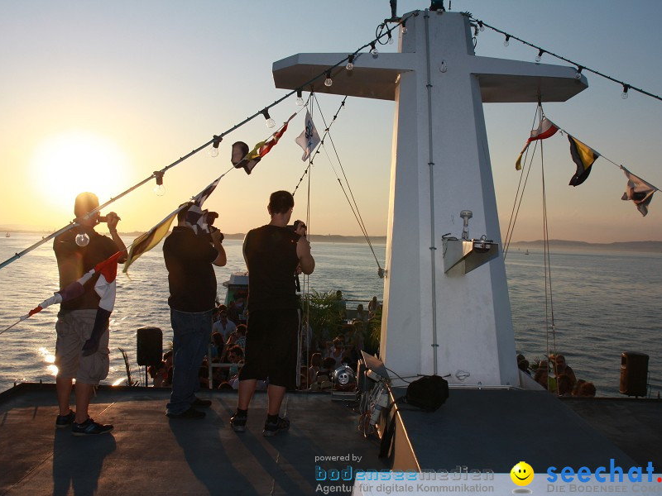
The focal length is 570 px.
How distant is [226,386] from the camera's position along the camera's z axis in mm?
8146

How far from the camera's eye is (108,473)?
369 cm

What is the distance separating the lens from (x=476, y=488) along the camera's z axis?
5.76 ft

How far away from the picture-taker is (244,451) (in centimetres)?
410

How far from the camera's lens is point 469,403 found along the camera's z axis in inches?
168

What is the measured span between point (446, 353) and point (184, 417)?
2274 mm

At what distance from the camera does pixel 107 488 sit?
3480mm

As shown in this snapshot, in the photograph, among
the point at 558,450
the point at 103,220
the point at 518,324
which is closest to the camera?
the point at 558,450

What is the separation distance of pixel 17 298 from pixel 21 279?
17431 mm

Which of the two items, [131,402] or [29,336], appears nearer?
[131,402]

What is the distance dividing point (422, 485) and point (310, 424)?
313 cm

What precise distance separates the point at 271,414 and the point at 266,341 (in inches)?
22.3

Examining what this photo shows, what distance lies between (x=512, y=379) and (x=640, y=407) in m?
1.70

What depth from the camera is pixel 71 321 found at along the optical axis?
4407mm

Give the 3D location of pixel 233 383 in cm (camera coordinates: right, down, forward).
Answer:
(-135, 188, 795)

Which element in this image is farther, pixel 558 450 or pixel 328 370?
pixel 328 370

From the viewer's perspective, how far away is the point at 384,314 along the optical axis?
16.9 feet

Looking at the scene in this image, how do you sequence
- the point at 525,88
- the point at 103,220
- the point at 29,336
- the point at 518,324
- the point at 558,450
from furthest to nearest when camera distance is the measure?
the point at 518,324, the point at 29,336, the point at 525,88, the point at 103,220, the point at 558,450

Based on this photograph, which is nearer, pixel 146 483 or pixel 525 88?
pixel 146 483

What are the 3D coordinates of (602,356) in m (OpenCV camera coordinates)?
(14.56, 5.83, 30.74)

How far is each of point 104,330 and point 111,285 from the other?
0.46 meters

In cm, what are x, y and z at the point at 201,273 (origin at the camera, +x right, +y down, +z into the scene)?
(-110, 22, 488)

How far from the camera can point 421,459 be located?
126 inches
